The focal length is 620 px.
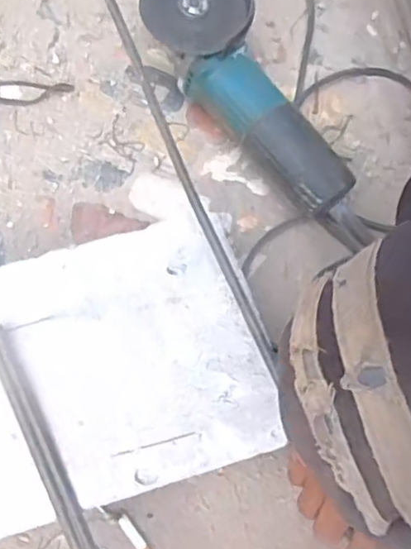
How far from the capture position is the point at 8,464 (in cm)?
45.5

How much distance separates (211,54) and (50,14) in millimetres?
210

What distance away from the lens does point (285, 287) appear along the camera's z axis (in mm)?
609

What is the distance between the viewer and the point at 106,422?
468mm

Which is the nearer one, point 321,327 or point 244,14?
point 321,327

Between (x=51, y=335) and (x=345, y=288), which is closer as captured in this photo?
(x=345, y=288)

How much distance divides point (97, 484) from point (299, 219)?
1.049ft

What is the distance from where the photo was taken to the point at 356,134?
65.5 cm

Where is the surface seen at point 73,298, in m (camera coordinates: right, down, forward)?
(-0.105, 0.019, 0.487)

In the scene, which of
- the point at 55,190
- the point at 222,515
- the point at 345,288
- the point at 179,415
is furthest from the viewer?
the point at 55,190

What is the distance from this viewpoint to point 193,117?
0.648m

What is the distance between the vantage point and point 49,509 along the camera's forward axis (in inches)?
17.68

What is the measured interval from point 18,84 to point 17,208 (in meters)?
0.138

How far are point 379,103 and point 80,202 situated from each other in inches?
13.01

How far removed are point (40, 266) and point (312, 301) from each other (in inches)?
11.73

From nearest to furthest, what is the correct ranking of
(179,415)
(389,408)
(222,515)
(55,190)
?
(389,408) → (179,415) → (222,515) → (55,190)

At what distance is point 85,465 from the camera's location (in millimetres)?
456

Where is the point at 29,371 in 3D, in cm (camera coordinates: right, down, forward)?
(-13.4, 7.4, 46.6)

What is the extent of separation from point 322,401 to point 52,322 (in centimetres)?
29.8

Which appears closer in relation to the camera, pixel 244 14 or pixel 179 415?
pixel 179 415

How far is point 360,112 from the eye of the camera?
0.665m

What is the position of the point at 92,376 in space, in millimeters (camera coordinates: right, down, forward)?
(-88, 79, 476)

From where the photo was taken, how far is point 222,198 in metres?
0.625
